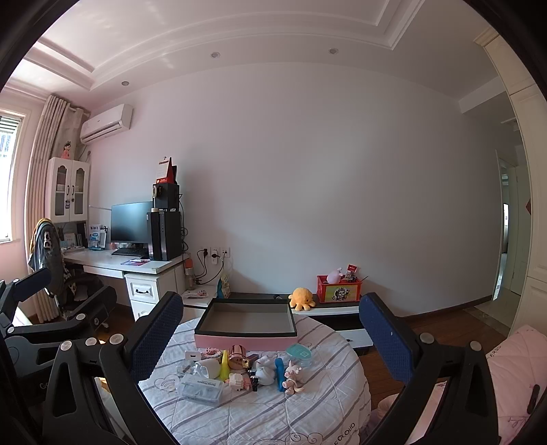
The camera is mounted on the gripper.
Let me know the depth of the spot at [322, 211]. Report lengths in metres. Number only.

1.677

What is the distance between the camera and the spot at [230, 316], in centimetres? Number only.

70.6

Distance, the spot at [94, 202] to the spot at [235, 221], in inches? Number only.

69.7

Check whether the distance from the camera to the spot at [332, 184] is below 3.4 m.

yes

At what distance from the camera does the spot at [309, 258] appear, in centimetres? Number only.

170.8

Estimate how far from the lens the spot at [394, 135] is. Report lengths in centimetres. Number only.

158.4

